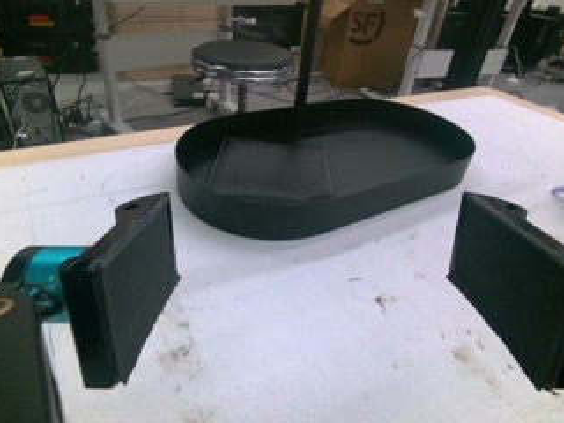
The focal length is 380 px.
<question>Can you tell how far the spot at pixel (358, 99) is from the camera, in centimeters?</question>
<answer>Approx. 43 centimeters.</answer>
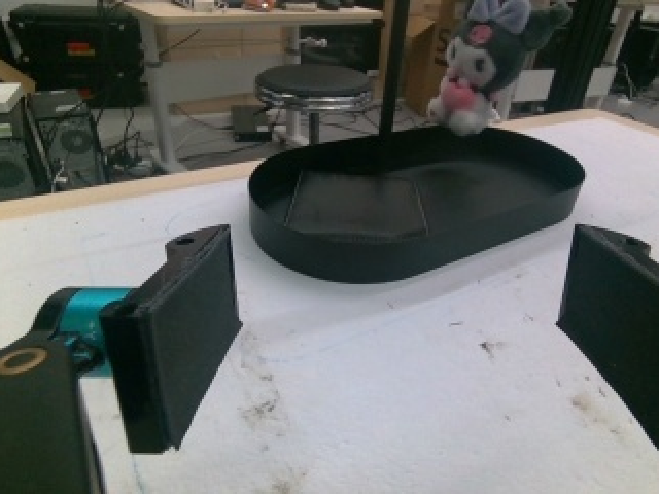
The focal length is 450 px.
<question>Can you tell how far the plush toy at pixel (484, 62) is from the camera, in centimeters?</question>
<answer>Approx. 37 centimeters.</answer>
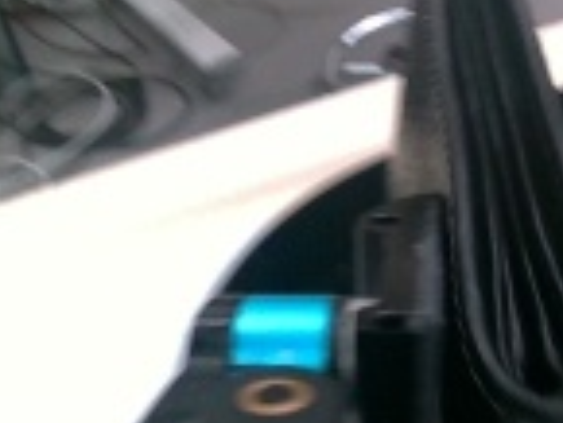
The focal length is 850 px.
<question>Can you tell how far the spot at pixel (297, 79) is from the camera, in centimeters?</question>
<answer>Approx. 149 centimeters.</answer>
